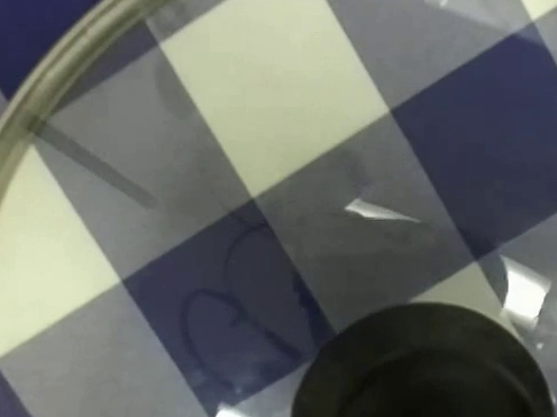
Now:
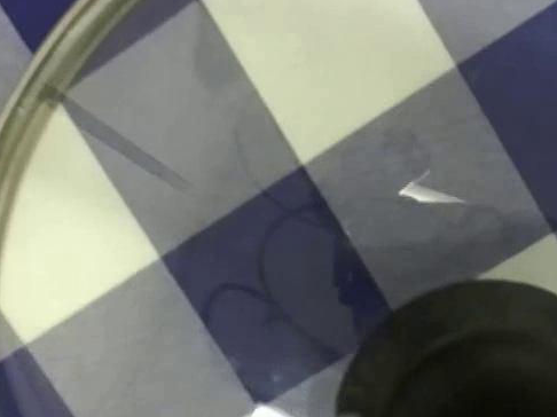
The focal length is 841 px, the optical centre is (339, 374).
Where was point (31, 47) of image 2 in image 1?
[5, 86]
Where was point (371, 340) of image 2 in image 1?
[316, 359]
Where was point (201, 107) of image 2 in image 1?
[160, 142]
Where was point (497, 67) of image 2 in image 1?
[429, 111]
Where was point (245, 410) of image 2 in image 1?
out of view
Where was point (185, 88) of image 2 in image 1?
[145, 125]
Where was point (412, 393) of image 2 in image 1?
[351, 407]
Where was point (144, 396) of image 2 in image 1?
[108, 407]
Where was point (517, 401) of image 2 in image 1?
[442, 414]
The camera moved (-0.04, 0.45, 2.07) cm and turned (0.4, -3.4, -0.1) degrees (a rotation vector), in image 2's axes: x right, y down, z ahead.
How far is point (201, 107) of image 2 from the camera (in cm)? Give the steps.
Match in image 1: (160, 142)
Lens distortion: small
Corrected for the turn = (160, 142) rotated by (-0.4, 3.4, 0.1) degrees = (212, 150)
Parallax in y = 150 - 107 = 43 px
Pixels from centre = 150 - 374 = -224 px
Depth = (focal length * move down - pixels from centre * move ahead) / parallax = (841 * 0.45 - (-224) * 2.07) / 43 = (378.45 - (-463.68)) / 43 = 842.13 / 43 = 19.6 cm
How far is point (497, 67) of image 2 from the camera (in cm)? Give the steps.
Match in image 1: (429, 111)
Lens distortion: small
Corrected for the turn = (429, 111) rotated by (-0.4, 3.4, 0.1) degrees = (480, 116)
Parallax in y = 116 - 67 = 49 px
Pixels from centre = 116 - 374 = -258 px
Depth = (focal length * move down - pixels from centre * move ahead) / parallax = (841 * 0.45 - (-258) * 2.07) / 49 = (378.45 - (-534.06)) / 49 = 912.51 / 49 = 18.6 cm
